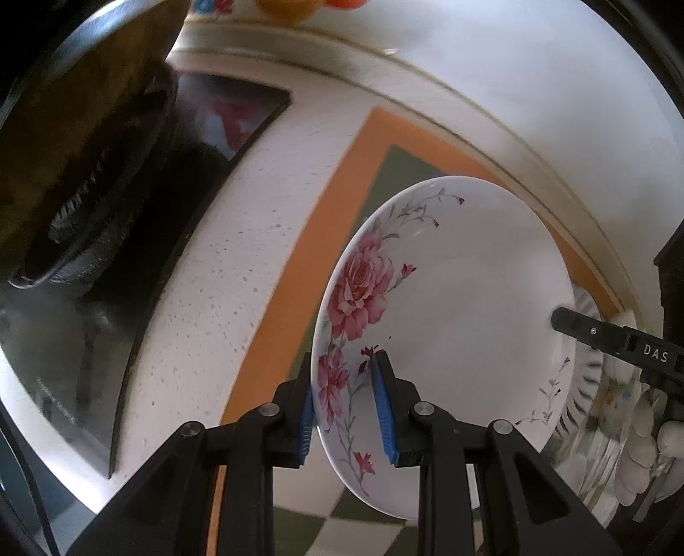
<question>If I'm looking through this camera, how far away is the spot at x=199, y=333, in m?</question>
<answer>0.176 meters</answer>
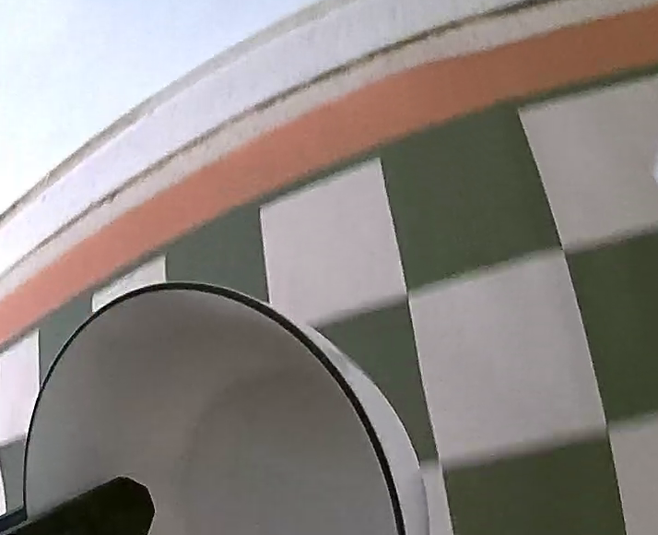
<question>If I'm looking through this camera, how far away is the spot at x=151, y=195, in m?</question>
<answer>0.382 meters</answer>
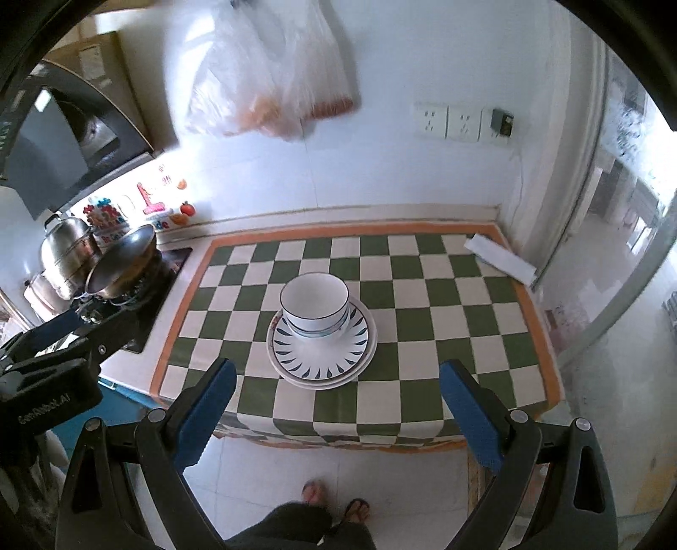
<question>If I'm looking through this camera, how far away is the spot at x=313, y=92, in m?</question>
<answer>0.415 meters</answer>
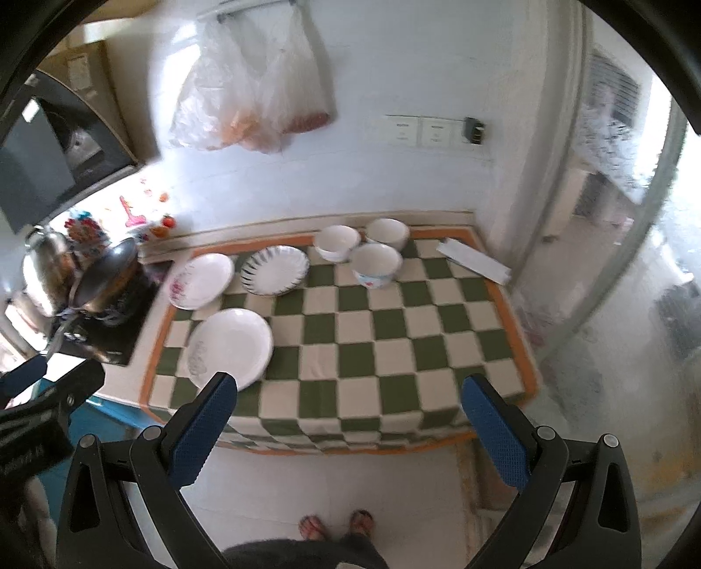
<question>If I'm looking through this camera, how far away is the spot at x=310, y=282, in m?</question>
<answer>0.667 meters</answer>
